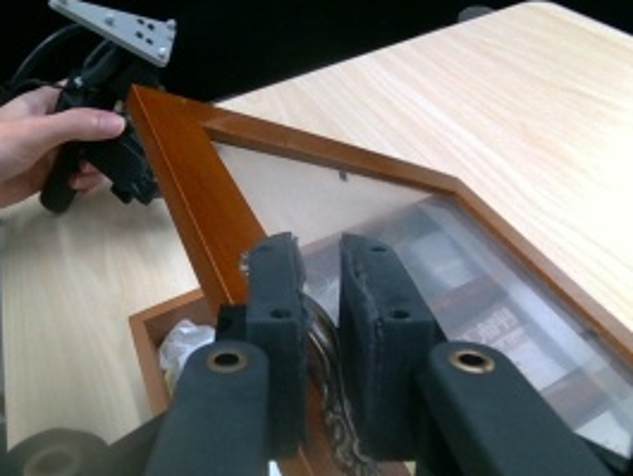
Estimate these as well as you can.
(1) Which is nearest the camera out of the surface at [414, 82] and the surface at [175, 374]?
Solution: It looks like the surface at [175, 374] is nearer.
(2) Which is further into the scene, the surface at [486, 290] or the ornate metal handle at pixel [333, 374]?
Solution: The more distant is the surface at [486, 290].
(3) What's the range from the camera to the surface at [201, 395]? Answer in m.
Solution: The depth is 0.062m.
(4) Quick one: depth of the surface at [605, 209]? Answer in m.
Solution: Estimated at 0.369m.
